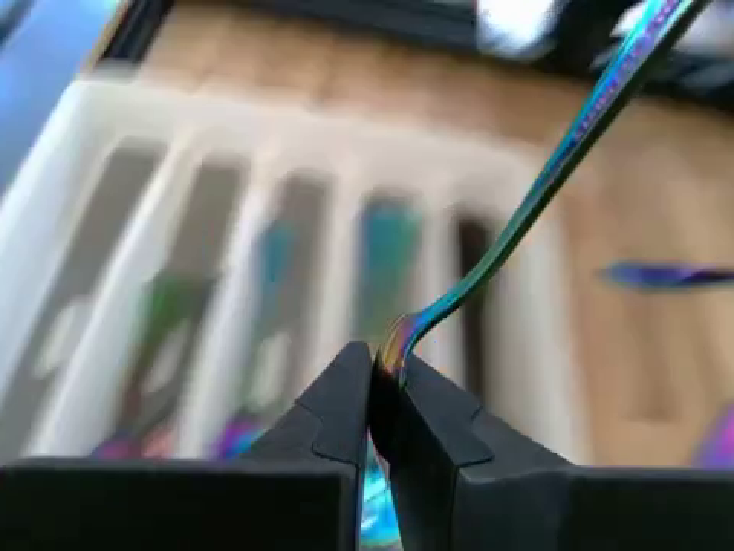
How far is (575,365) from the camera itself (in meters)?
0.310

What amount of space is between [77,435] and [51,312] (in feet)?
0.264

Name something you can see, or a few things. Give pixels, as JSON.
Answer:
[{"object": "slim iridescent utensil", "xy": [552, 166]}]

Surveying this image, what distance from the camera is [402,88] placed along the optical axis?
39.9cm

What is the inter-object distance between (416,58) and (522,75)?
92mm

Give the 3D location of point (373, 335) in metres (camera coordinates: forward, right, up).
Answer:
(0.279, 0.003, -0.034)

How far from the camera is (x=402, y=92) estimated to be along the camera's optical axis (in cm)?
39.7

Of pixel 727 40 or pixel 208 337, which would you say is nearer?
pixel 208 337

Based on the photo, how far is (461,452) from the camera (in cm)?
6.1

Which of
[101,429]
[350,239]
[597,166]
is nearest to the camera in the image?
[101,429]

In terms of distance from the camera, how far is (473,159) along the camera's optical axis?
0.343m

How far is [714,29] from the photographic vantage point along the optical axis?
1.562 feet

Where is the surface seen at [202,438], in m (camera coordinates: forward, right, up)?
(0.208, -0.071, -0.071)

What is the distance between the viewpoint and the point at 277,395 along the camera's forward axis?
25.7 cm

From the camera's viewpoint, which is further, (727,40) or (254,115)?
(727,40)

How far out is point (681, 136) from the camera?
1.416 feet

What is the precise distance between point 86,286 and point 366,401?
0.816 ft

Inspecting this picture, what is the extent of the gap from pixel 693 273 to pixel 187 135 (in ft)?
1.177
